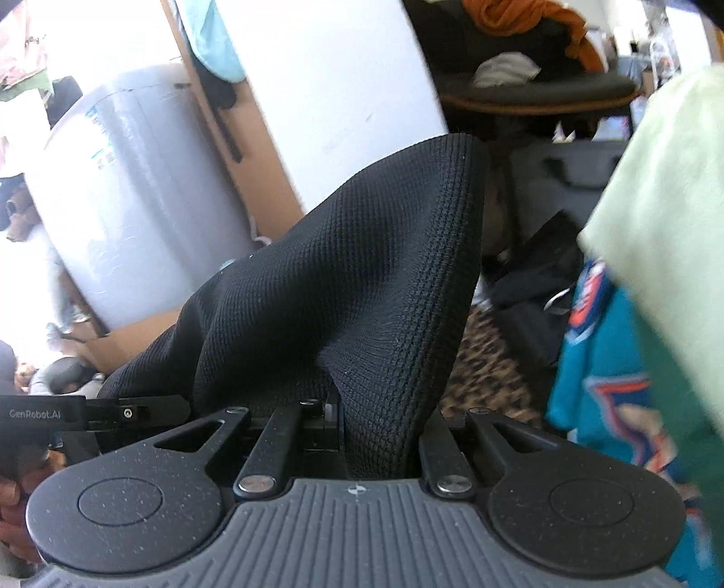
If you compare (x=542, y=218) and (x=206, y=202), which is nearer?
(x=542, y=218)

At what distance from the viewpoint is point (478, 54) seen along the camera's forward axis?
671mm

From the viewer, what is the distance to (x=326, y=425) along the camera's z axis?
0.09 m

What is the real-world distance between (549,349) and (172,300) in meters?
0.77

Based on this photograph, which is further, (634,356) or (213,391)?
(634,356)

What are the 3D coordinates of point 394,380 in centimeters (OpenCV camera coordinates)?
(1.0, 2.0, 8.9)

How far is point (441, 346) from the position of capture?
0.284 feet

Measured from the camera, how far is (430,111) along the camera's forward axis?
0.39 m

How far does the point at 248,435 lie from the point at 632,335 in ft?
0.83

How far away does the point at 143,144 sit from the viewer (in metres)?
0.55

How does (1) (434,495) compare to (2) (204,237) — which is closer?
(1) (434,495)

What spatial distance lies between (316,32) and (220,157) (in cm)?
56.6

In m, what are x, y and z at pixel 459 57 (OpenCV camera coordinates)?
(0.270, -0.673, 0.687)

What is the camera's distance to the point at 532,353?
43.7cm

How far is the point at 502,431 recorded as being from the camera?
0.08 m

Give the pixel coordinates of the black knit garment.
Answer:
(343,289)

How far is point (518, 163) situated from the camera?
1.867ft

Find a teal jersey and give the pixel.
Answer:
[602,370]

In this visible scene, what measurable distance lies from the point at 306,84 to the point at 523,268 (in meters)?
0.48
